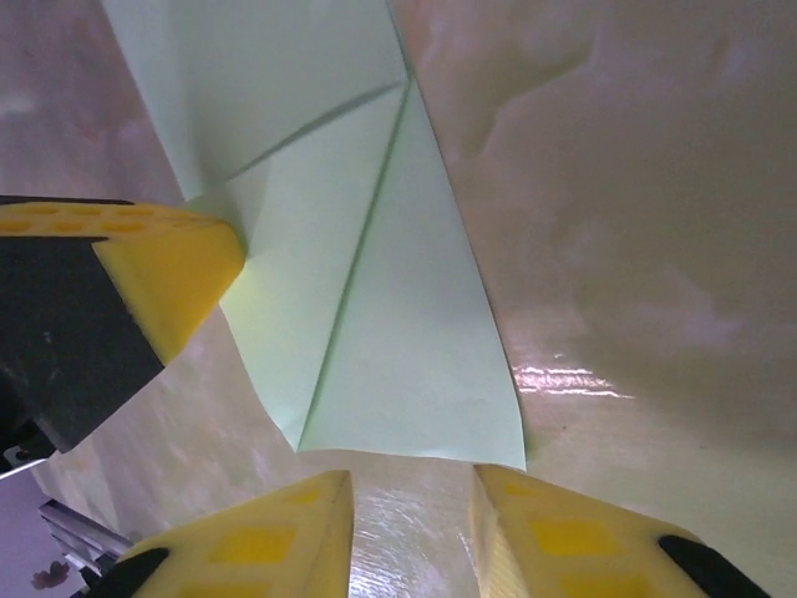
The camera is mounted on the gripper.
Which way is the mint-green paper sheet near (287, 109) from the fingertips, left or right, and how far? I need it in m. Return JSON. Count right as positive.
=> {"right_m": -0.032}
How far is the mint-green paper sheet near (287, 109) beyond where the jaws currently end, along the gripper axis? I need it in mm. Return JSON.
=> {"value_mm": 69}
